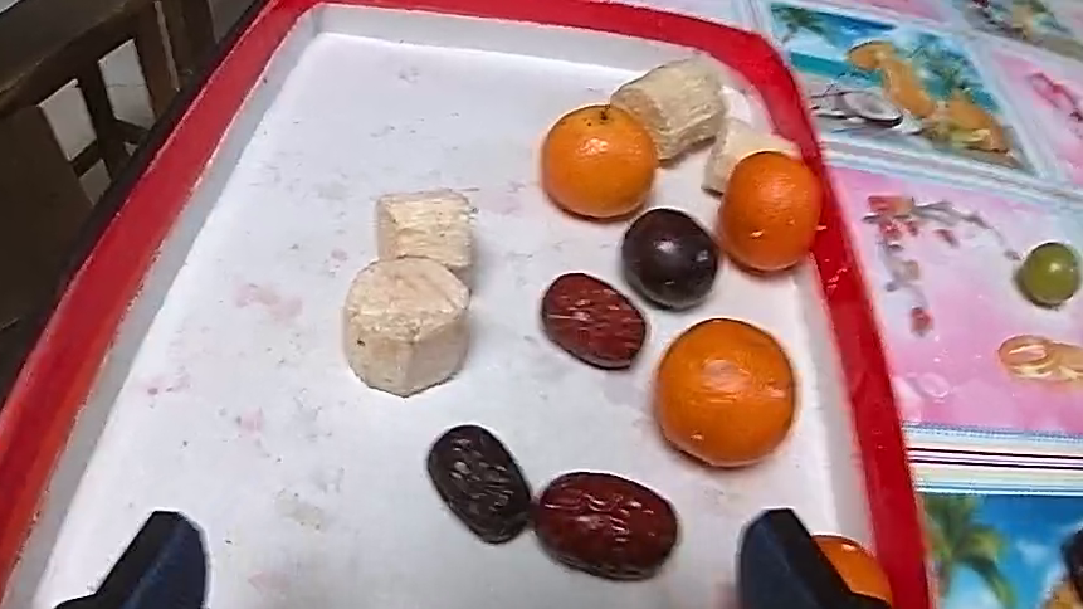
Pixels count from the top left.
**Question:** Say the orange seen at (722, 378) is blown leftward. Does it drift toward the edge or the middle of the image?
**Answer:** The middle

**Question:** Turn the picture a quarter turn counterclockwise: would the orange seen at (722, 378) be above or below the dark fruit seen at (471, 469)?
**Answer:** Above

